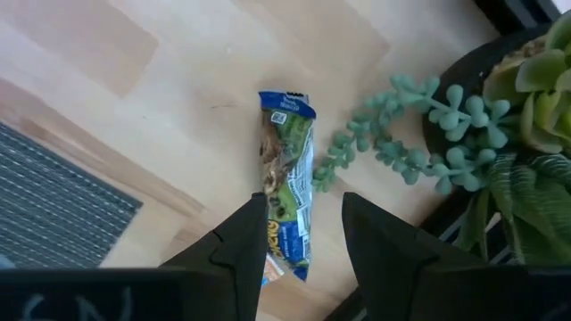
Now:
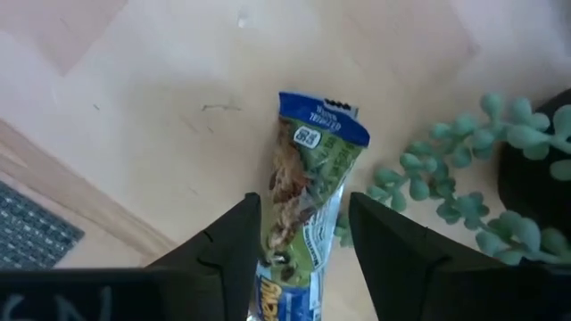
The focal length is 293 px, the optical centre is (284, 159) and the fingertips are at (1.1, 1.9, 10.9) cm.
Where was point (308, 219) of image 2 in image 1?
[289, 173]
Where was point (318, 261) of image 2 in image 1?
[301, 203]
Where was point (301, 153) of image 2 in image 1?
[276, 128]
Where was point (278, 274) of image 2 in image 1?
[275, 213]
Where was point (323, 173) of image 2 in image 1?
[291, 139]
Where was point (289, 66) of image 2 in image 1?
[263, 74]
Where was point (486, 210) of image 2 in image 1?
[406, 152]
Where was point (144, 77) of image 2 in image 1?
[173, 94]
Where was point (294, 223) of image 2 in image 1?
[280, 176]
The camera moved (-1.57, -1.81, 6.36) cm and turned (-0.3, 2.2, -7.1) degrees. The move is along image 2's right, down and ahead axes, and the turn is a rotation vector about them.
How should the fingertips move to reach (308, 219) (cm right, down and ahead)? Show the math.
In image 1: (289, 173)
Lens distortion: small
Without the rotation = (289, 173) rotated by (0.3, -2.2, 7.1) degrees = (276, 171)
Parallax in y = 171 − 219 = -48 px
Pixels from centre = 171 − 159 = 12 px
Depth = (focal length × move down − pixels from centre × move ahead) / parallax = (293 × (-1.81) − 12 × 6.36) / (-48) = (-530.33 − 76.32) / (-48) = -606.65 / (-48) = 12.6 cm
Right of the camera = (x − centre x) × depth / focal length = (308 − 284) × 12.6 / 293 = 1.0 cm
Down from the camera = (y − centre y) × depth / focal length = (219 − 159) × 12.6 / 293 = 2.6 cm
Offset = (right, down, depth) − fingertips = (1.0, 2.6, 12.6) − (1.1, 1.9, 10.9) = (-0.1, 0.7, 1.7) cm
Between the fingers? maybe
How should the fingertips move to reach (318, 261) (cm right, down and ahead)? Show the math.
In image 1: (301, 203)
Lens distortion: small
Without the rotation = (301, 203) rotated by (0.3, -2.2, 7.1) degrees = (284, 202)
Parallax in y = 202 − 261 = -59 px
Pixels from centre = 202 − 159 = 43 px
Depth = (focal length × move down − pixels from centre × move ahead) / parallax = (293 × (-1.81) − 43 × 6.36) / (-59) = (-530.33 − 273.48) / (-59) = -803.81 / (-59) = 13.6 cm
Right of the camera = (x − centre x) × depth / focal length = (318 − 284) × 13.6 / 293 = 1.6 cm
Down from the camera = (y − centre y) × depth / focal length = (261 − 159) × 13.6 / 293 = 4.7 cm
Offset = (right, down, depth) − fingertips = (1.6, 4.7, 13.6) − (1.1, 1.9, 10.9) = (0.5, 2.8, 2.7) cm
Between the fingers? no
